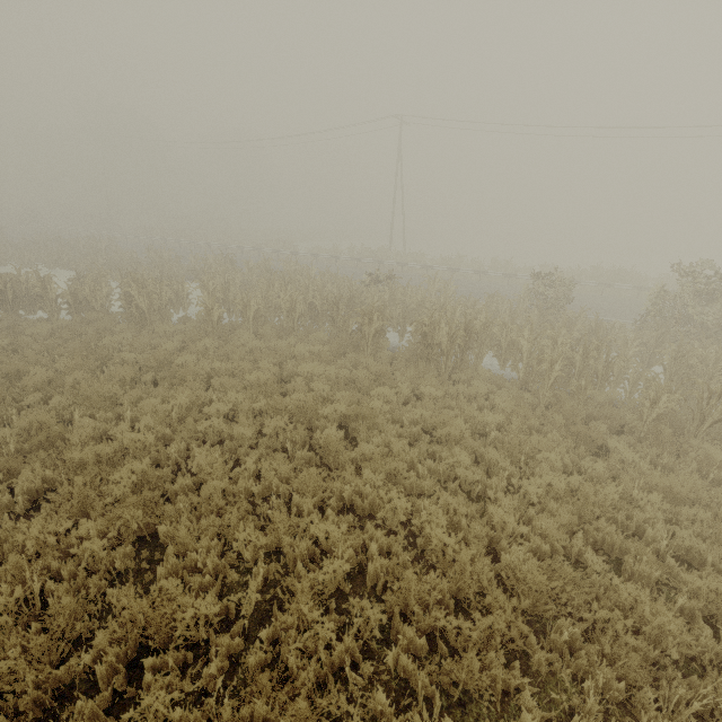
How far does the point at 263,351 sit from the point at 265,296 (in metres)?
3.66

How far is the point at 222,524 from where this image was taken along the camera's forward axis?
5.38 meters

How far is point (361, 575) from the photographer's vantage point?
4.91m

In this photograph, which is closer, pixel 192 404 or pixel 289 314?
pixel 192 404

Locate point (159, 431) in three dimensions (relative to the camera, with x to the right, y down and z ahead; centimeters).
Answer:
(-400, 140, 718)

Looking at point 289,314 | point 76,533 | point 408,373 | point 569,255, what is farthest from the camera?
point 569,255

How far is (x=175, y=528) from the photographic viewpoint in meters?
5.18

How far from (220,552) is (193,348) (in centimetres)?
748

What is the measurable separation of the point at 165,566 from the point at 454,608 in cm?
367

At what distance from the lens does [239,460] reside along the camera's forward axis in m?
6.94

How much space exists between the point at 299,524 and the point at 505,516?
2.99 m

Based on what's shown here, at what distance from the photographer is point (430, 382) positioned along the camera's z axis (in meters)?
9.42

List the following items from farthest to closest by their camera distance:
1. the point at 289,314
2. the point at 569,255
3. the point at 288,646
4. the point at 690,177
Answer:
the point at 690,177, the point at 569,255, the point at 289,314, the point at 288,646

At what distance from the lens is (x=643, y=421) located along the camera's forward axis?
8.09 m

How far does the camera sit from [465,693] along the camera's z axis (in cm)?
376

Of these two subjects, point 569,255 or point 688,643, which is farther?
point 569,255

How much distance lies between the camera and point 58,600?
3797 mm

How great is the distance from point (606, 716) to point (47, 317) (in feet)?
60.6

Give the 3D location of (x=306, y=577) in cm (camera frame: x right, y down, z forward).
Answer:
(-68, 269, 450)

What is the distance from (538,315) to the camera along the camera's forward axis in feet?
44.9

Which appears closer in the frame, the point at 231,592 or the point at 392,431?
the point at 231,592

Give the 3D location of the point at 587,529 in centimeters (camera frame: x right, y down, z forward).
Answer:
(345, 258, 551)
